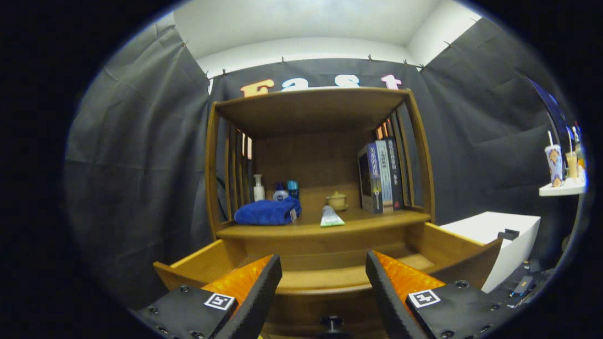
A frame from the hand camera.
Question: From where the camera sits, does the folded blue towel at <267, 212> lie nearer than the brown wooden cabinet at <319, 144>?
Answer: Yes

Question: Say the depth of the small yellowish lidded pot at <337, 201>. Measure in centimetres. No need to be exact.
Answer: Maybe 66 centimetres.

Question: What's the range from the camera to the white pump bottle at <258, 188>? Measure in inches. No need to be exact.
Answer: Depth: 29 inches.

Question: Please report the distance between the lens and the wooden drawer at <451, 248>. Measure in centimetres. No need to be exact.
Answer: That's 23 centimetres.

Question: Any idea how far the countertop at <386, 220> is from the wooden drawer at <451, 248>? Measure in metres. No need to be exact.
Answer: Best guess: 0.20 metres.

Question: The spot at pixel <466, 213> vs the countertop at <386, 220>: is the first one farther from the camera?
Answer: Yes

